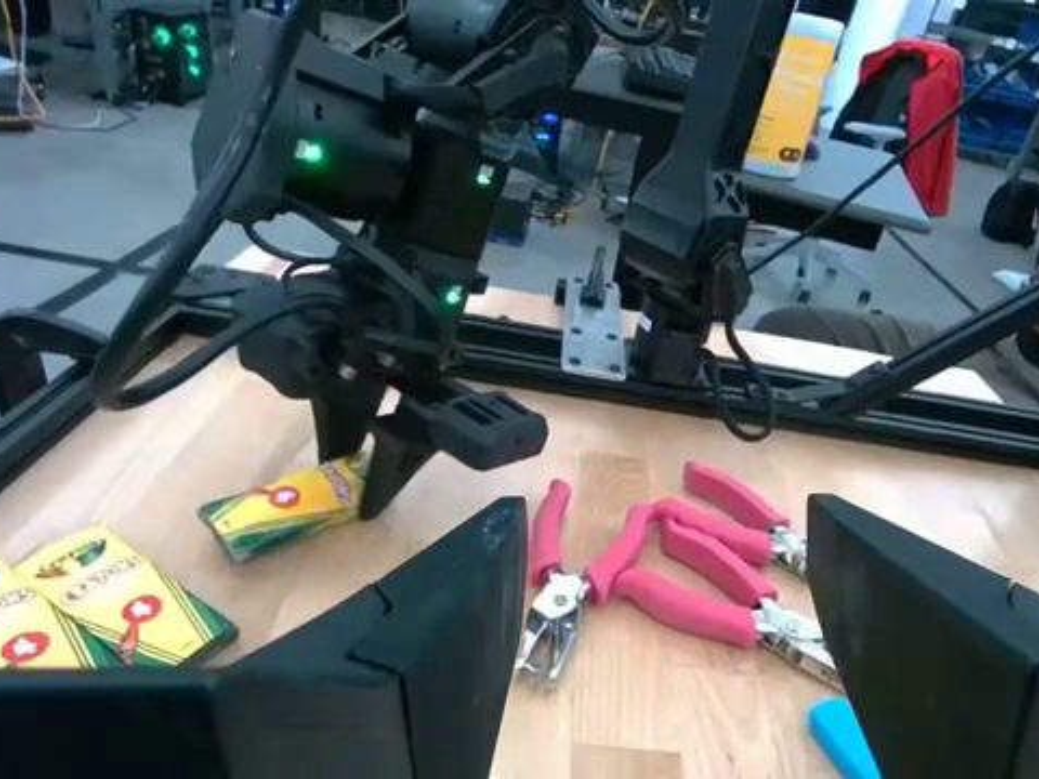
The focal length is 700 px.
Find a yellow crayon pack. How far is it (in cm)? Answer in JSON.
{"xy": [256, 520], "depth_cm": 35.0}
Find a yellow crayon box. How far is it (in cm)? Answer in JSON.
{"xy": [146, 617], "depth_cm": 29.6}
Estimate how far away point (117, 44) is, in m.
3.792
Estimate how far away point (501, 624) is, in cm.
8.9
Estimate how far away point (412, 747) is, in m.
0.061
